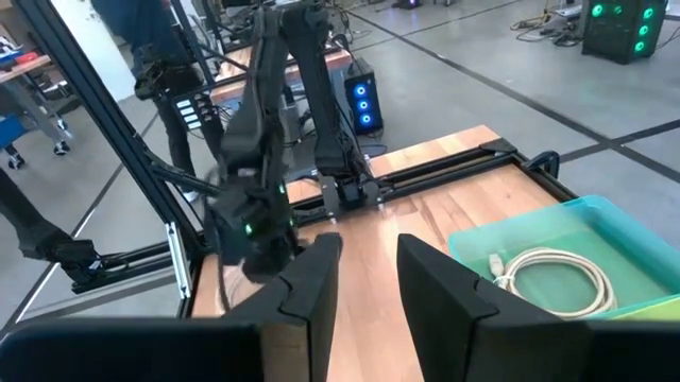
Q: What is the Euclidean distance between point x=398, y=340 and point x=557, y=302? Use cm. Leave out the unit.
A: 23.0
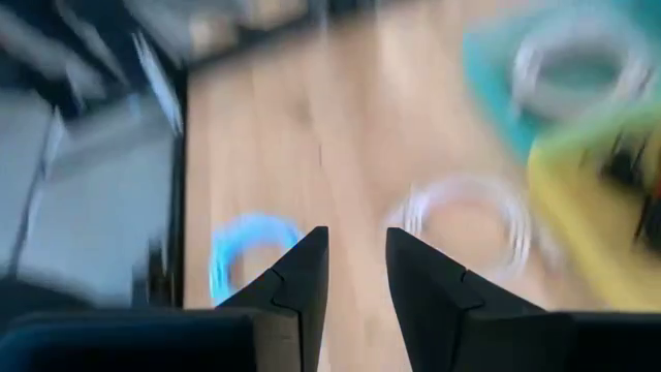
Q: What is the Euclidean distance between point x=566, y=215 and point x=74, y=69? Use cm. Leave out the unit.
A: 85.9
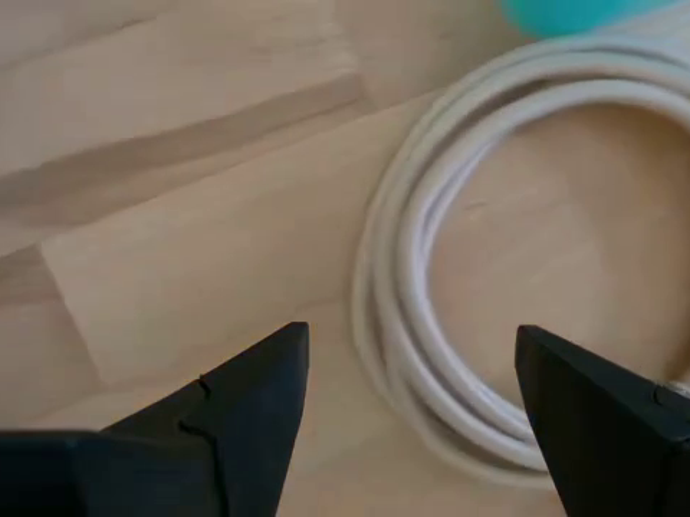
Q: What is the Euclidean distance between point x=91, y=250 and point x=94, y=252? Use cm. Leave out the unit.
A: 0.1
